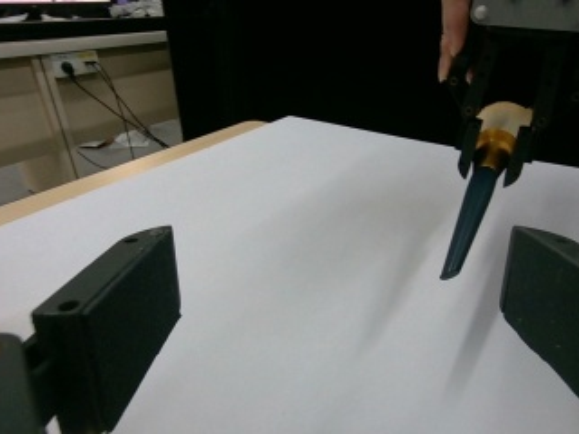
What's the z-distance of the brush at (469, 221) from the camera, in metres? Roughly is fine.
0.23
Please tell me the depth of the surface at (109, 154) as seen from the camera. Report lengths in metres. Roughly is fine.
2.31
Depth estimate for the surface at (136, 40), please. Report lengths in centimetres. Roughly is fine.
156
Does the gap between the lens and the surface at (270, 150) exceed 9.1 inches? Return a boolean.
True
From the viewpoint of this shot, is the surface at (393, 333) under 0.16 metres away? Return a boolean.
False
